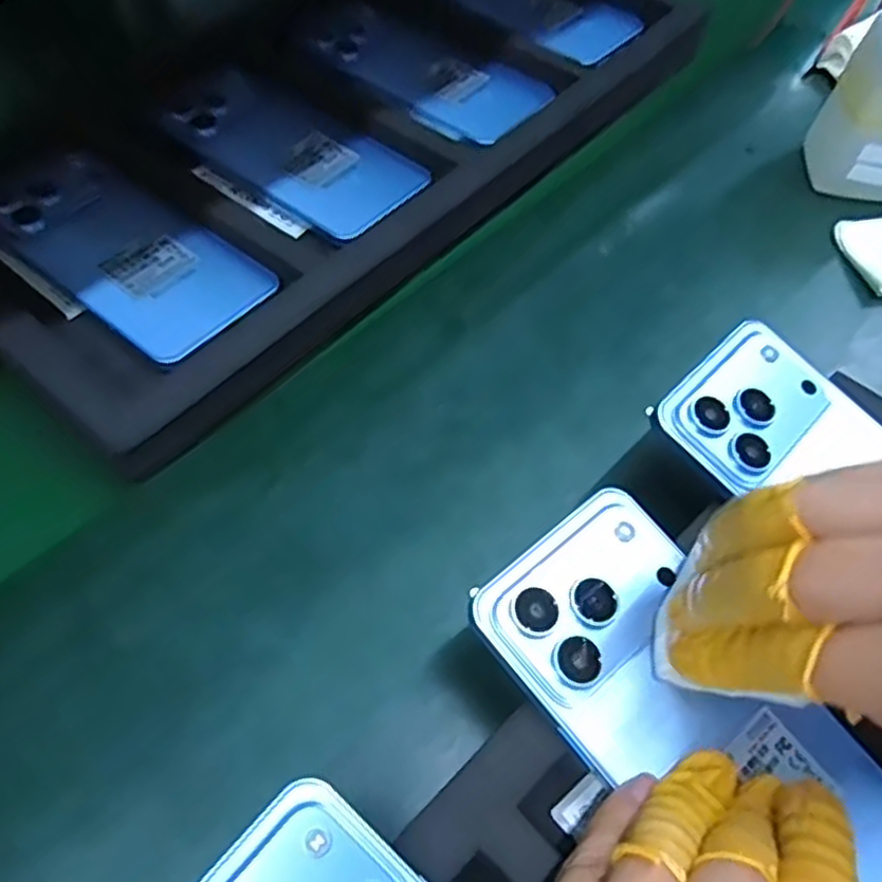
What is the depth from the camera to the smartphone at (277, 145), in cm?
41.2
